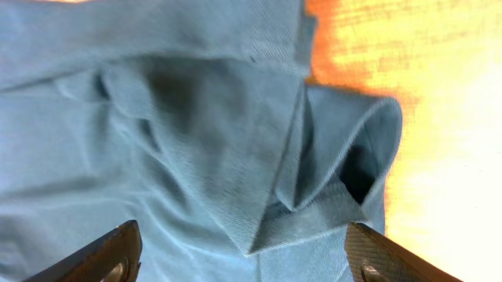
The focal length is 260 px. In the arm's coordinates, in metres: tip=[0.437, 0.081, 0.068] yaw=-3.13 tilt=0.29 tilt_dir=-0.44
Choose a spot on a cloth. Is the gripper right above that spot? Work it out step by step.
Cloth: at (171, 132)
Where the gripper would land: (273, 174)
Gap right in the picture ≈ -0.061 m
Gap up in the picture ≈ 0.021 m
Picture right, in the arm's axes = (cos(yaw), sin(yaw)) = (cos(-3.13), sin(-3.13)) = (-1.000, -0.012)
Picture up, in the arm's axes = (-sin(yaw), cos(yaw)) = (0.012, -1.000)
Move = gap right · picture right + gap up · picture up = -0.061 · (-1.000, -0.012) + 0.021 · (0.012, -1.000) = (0.061, -0.020) m
New position = tip + move = (0.437, 0.081) + (0.061, -0.020) = (0.498, 0.061) m
Length of the move = √(0.061² + (-0.020)²) = 0.064 m
Lined up (within 0.02 m)? 0.064 ≥ 0.02, so no
